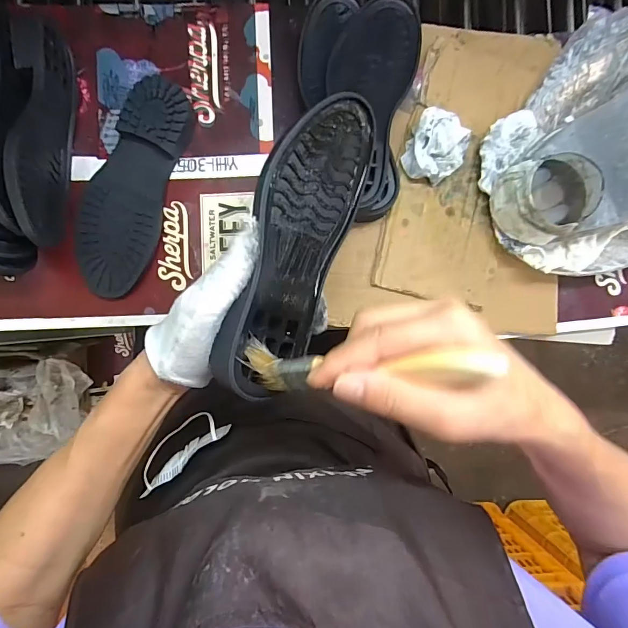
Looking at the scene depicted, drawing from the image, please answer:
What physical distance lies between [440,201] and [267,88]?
8.33 inches

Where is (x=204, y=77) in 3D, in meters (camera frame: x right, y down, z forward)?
(-0.113, -0.244, 0.410)

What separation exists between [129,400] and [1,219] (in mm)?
193

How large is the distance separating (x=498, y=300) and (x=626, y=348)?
127.2 centimetres

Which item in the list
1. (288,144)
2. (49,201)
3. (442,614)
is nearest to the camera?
(442,614)

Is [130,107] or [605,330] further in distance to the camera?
[605,330]

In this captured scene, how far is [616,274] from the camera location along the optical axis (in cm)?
43.3

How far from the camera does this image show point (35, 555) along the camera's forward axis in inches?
9.96

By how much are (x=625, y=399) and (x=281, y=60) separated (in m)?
1.44

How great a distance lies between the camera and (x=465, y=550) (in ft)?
0.70

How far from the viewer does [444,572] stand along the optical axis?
198 mm

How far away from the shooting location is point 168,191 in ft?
1.33

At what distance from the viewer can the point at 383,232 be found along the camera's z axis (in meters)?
0.40

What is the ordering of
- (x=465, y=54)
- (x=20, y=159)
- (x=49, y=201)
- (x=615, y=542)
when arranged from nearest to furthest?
(x=615, y=542) < (x=20, y=159) < (x=49, y=201) < (x=465, y=54)

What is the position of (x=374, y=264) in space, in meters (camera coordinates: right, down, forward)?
(0.061, -0.049, 0.399)

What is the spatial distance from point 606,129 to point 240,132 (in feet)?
1.09

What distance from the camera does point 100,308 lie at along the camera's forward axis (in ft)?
1.28

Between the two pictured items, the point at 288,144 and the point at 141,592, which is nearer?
the point at 141,592

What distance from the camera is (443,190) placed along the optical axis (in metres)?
0.40

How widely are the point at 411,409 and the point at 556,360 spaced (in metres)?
1.33

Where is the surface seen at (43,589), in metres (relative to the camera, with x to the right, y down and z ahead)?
(-0.178, 0.182, 0.262)

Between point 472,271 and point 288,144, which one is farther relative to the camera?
point 472,271

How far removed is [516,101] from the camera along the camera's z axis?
41.5 cm
